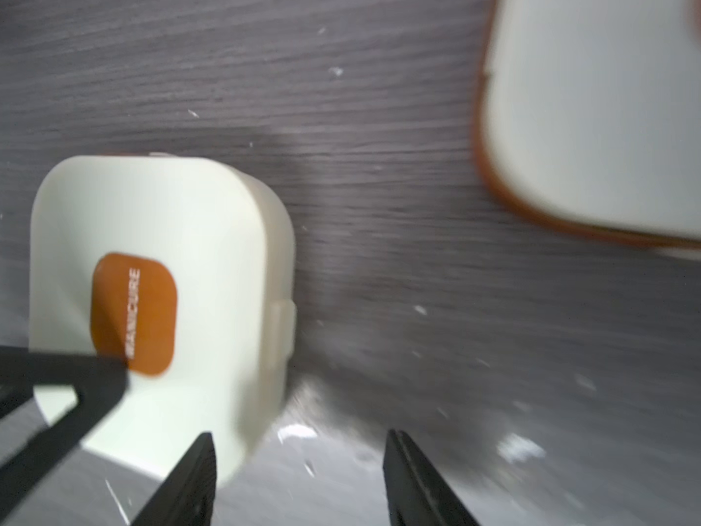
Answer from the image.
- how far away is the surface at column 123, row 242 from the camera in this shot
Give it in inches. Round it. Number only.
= 4
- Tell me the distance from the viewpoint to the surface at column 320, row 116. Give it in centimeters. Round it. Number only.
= 12
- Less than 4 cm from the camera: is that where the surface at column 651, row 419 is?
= no
